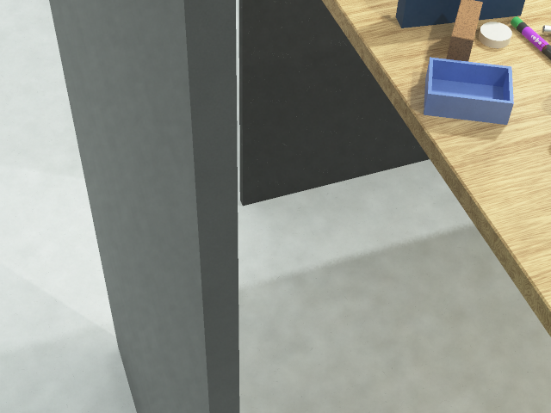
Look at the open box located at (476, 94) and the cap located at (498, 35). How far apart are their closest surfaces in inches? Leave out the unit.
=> 3
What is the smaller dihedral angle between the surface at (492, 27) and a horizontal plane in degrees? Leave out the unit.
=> 0
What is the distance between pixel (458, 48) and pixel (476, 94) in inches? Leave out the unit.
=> 2
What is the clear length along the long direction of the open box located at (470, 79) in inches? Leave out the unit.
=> 4
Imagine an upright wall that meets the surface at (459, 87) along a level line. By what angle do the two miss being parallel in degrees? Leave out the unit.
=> 90
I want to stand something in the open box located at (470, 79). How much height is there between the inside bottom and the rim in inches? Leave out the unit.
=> 1
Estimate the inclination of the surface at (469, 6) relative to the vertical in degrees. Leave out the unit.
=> 90
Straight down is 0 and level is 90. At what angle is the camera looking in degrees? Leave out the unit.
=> 42
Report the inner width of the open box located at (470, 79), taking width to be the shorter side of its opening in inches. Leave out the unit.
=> 2
